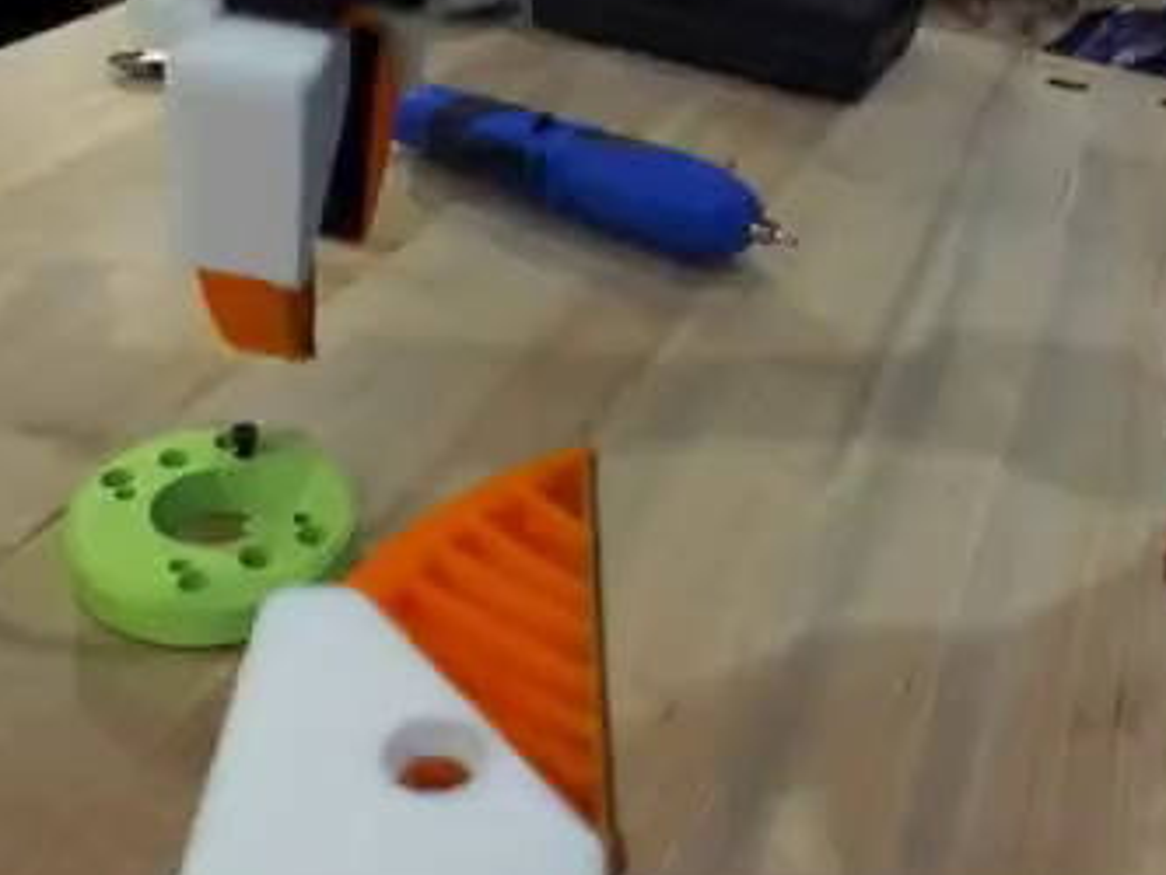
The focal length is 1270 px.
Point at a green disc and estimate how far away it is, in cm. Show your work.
Pixel: (201, 523)
Edge pixels: (68, 537), (351, 537)
Size in the image = 351 - 68 = 283 px
Real size: about 8.4 cm
Distance = focal length * real size / size in the image = 1270 * 8.4 / 283 = 37.7 cm
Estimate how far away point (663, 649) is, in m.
0.396
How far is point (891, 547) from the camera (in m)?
0.448
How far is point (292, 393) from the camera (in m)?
0.489
